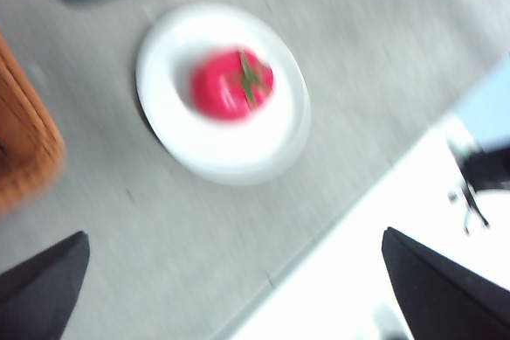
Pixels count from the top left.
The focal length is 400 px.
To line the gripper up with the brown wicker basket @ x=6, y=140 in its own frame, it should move 18cm to the left and 3cm down.
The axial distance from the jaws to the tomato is 26cm.
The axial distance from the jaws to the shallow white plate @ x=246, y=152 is 28cm.
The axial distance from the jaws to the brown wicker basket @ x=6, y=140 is 19cm.
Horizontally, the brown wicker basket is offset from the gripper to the left.
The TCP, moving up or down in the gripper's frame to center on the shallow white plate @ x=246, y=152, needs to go 8cm down.
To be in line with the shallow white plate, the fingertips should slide 1cm to the right.
